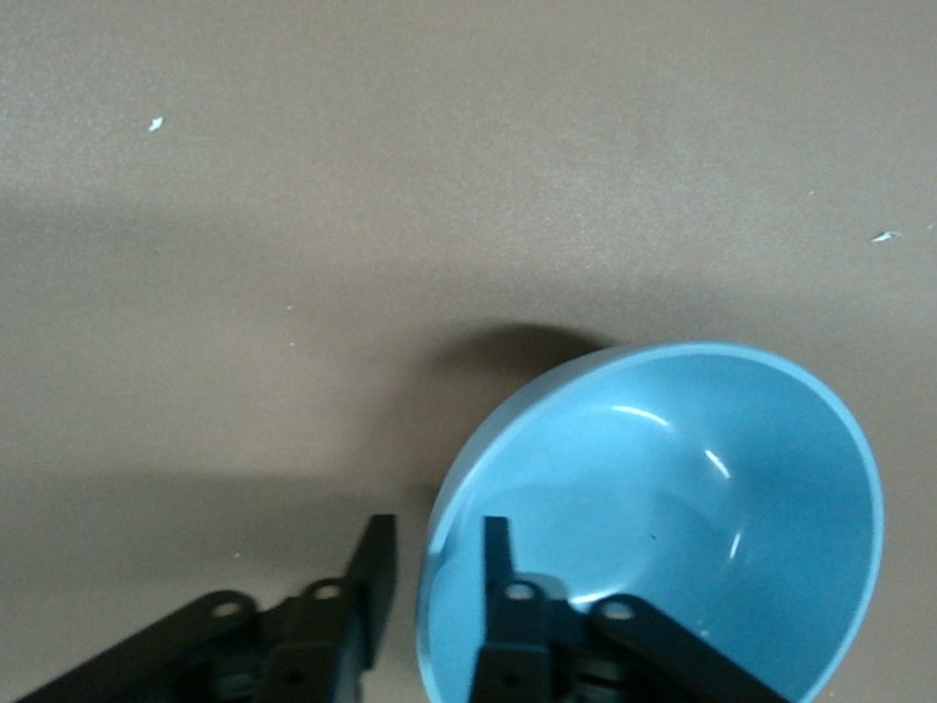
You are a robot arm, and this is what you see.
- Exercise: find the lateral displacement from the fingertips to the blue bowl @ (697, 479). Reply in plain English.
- Roughly 8.3 cm to the right.
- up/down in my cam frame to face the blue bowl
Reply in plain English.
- It has to go up to point at the blue bowl.
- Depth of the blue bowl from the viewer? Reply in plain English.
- 18.2 cm, roughly.
